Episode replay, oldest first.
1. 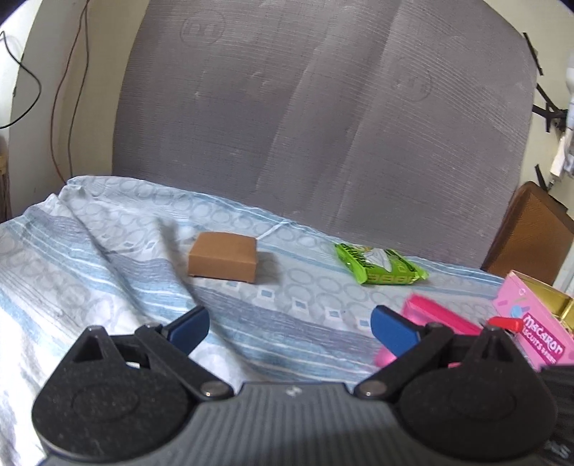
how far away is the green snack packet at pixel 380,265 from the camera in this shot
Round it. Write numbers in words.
thirty-four centimetres
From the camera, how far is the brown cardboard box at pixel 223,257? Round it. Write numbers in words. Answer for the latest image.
twenty-four centimetres
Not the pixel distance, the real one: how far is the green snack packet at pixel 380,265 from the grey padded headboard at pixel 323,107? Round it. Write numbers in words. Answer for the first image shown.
twenty-five centimetres
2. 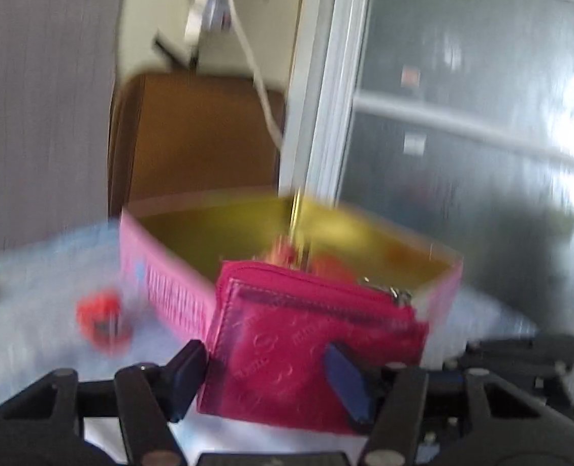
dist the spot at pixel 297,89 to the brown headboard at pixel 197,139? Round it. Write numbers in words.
twenty-six centimetres
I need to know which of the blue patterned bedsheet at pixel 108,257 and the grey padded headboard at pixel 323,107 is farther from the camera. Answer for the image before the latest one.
the grey padded headboard
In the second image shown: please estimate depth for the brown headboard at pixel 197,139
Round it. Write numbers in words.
fifty-seven centimetres
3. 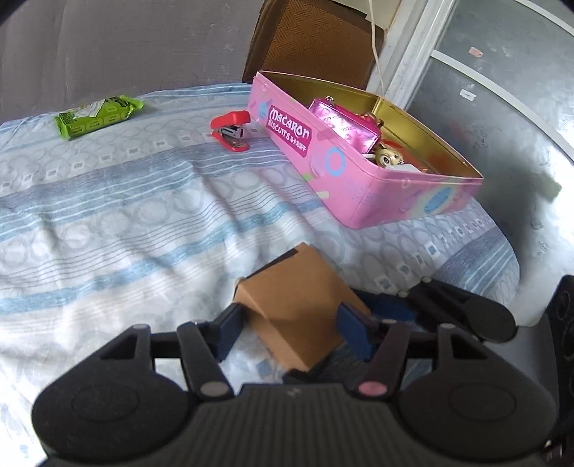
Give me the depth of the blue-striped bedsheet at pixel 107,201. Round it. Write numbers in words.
nineteen centimetres
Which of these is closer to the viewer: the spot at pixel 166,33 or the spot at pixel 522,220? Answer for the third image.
the spot at pixel 166,33
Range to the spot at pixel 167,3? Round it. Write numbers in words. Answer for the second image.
forty-seven centimetres
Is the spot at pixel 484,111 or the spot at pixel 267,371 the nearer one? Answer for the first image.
the spot at pixel 267,371
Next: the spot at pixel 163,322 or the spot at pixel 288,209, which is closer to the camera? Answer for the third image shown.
the spot at pixel 163,322
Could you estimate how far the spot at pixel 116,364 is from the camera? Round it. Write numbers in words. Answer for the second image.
twenty-seven centimetres
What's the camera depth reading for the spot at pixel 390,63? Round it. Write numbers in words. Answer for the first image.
thirty-two centimetres
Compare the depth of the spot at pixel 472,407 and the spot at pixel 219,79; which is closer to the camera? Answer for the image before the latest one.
the spot at pixel 472,407
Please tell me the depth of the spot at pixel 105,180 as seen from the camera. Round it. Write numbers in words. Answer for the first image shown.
thirty-four centimetres
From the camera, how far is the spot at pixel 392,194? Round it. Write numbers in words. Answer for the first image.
forty-two centimetres
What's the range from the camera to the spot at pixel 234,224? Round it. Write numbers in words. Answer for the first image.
thirty-seven centimetres
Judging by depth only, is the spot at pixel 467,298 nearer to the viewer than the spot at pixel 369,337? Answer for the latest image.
no
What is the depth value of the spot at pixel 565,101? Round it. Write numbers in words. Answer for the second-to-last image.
forty-three centimetres
